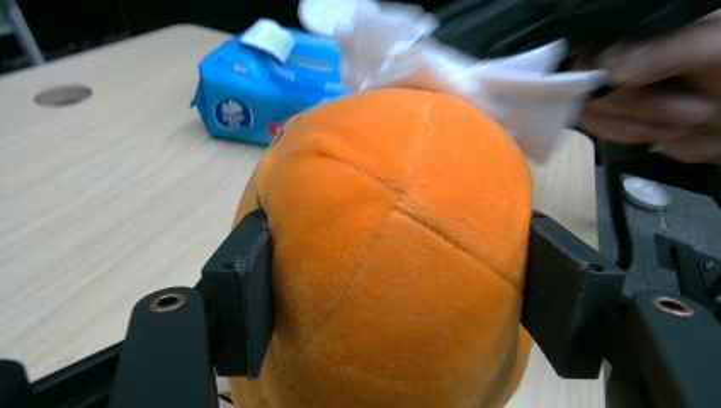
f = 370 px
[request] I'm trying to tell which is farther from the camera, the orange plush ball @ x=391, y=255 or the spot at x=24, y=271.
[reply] The spot at x=24, y=271 is the more distant one.
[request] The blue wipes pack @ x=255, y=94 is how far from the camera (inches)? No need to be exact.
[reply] Around 12 inches.
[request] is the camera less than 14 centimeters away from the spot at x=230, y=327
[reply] Yes
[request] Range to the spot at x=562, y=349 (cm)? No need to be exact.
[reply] Maybe 7 centimeters.
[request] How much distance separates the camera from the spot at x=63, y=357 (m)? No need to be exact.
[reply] Looks like 0.19 meters.
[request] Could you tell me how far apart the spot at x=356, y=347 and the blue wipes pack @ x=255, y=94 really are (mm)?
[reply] Around 275 millimeters.
